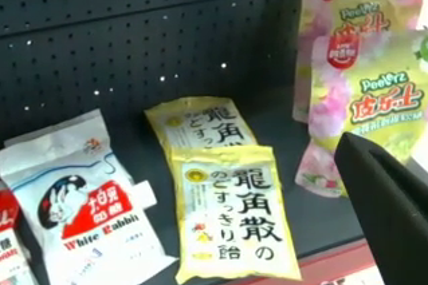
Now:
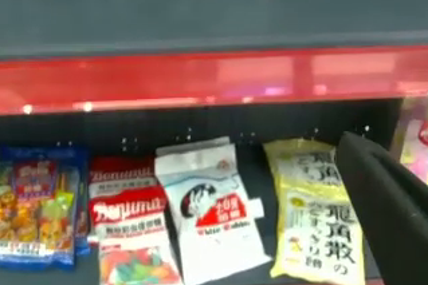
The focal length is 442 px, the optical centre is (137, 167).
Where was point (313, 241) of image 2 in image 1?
[224, 223]
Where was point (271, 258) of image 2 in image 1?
[174, 259]
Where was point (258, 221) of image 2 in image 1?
[149, 212]
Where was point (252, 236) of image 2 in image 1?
[144, 234]
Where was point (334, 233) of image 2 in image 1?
[249, 206]
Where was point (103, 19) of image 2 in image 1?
out of view
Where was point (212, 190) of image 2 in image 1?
[81, 182]
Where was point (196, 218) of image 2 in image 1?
[62, 226]
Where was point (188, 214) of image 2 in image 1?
[50, 223]
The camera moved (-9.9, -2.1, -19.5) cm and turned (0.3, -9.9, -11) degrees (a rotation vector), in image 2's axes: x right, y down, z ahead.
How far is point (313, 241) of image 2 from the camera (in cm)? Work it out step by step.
Match in image 1: (224, 223)
Lens distortion: small
Without the rotation = (224, 223) rotated by (-0.3, 9.9, 11) degrees = (293, 252)
Shift in x = 293 - 313 = -20 px
Pixels from centre = 293 - 137 = 156 px
Depth = (focal length × move right - pixels from centre × move ahead) / shift = (442 × (-9.9) - 156 × (-19.5)) / (-20) = (-4375.8 - (-3042)) / (-20) = -1333.8 / (-20) = 66.7 cm
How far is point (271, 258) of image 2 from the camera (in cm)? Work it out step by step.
Match in image 1: (174, 259)
Lens distortion: small
Without the rotation = (174, 259) rotated by (-0.3, 9.9, 11) degrees = (233, 277)
Shift in x = 233 - 271 = -38 px
Pixels from centre = 233 - 137 = 96 px
Depth = (focal length × move right - pixels from centre × move ahead) / shift = (442 × (-9.9) - 96 × (-19.5)) / (-38) = (-4375.8 - (-1872)) / (-38) = -2503.8 / (-38) = 65.9 cm
